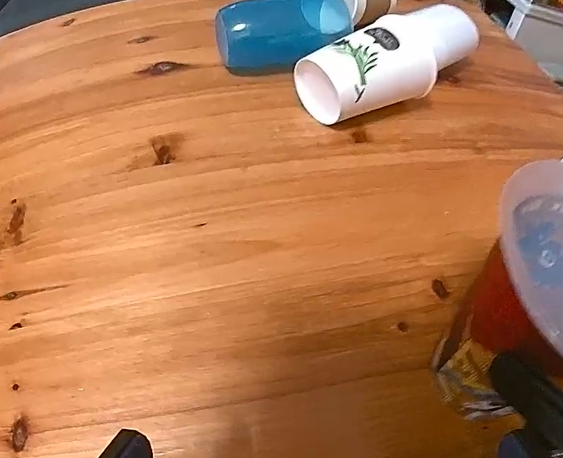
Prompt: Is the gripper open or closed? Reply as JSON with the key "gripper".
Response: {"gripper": "open"}

Prompt: Could you work out the distance between the blue cup at 278,33 and the white leaf-print cup at 367,67? Answer in a sentence.
Response: I'd say 8.5cm.

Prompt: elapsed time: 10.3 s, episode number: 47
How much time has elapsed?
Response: The elapsed time is 10.3 s.

Prompt: Tell me the distance from the camera to the spot at pixel 225,11. Answer in a sentence.
Response: It's about 30.1cm away.

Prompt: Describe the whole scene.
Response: A wooden table with dark knots fills most of the view. A translucent blue cup and a white cup with a green leaf print lie on their sides toward the back, and a cup-like container with red and yellow colouring is at the right edge. Dark gripper tips show along the bottom and lower right.

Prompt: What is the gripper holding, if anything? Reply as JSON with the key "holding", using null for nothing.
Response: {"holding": null}

Prompt: How far is the blue cup at 278,33 from me, looking through this camera? Tell me briefly.
Response: 30.4cm, roughly.

